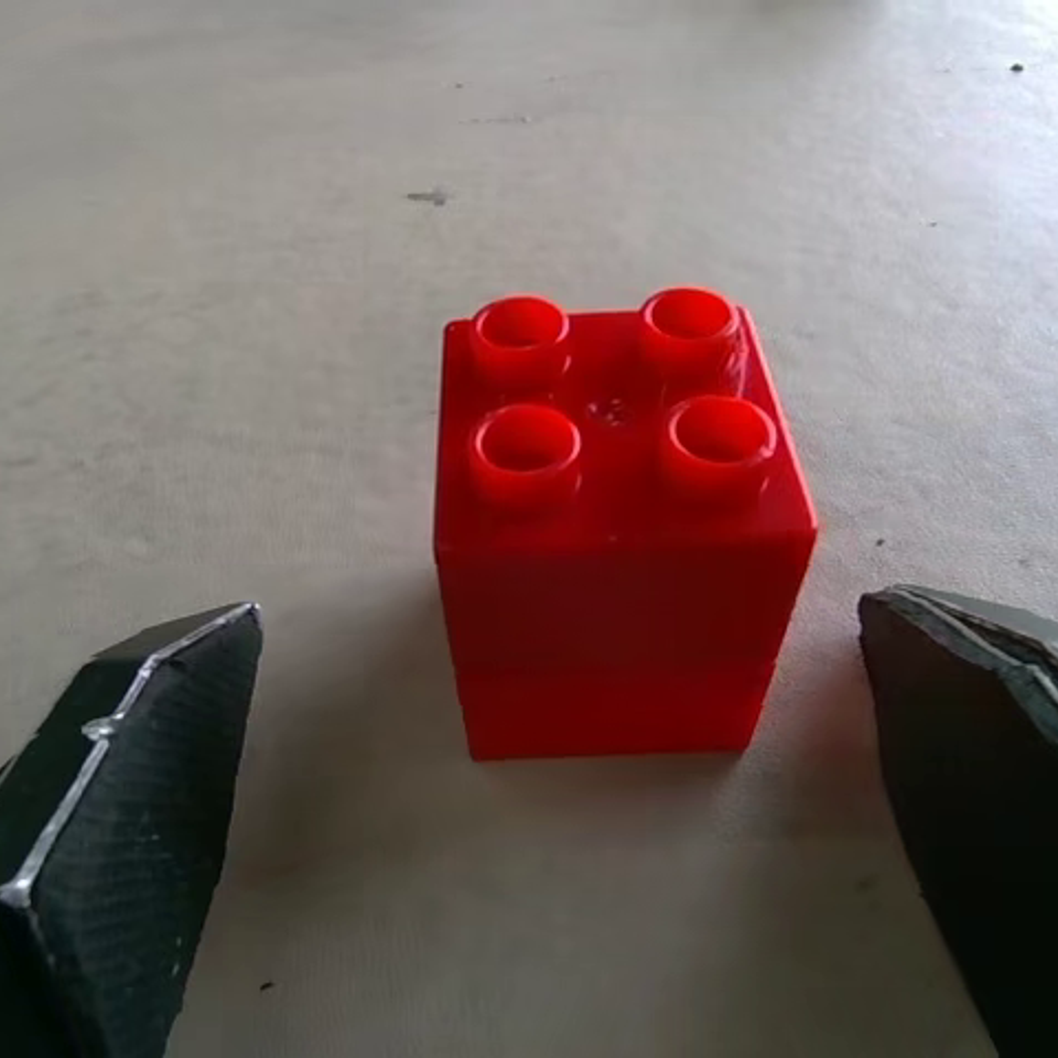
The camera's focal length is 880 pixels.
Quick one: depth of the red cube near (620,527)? 3.0 in
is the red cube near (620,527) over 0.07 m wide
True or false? False
